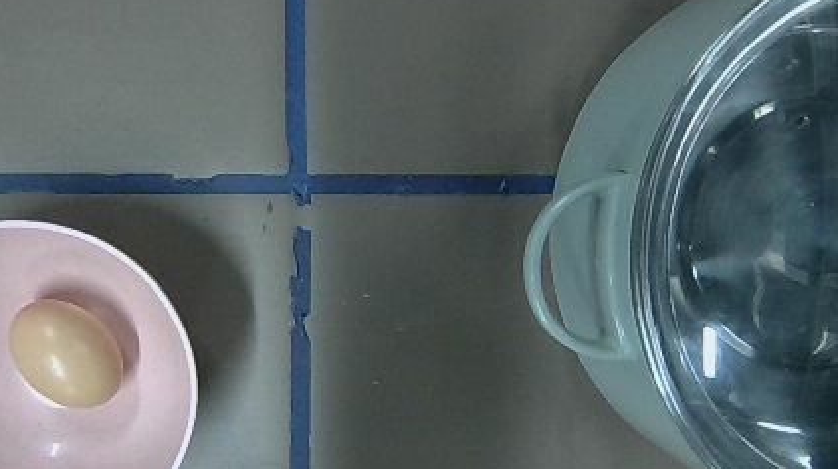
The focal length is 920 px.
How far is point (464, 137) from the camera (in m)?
0.46
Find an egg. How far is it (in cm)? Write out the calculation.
Pixel: (64, 353)
Endpoints: (21, 309), (109, 397)
Size in the image = sqrt((109 - 21)**2 + (397 - 309)**2) = 124 px
Physical size ~ 5.8 cm
Depth = focal length * physical size / size in the image = 920 * 5.8 / 124 = 43.0 cm
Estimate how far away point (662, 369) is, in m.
0.34
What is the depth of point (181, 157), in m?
0.46
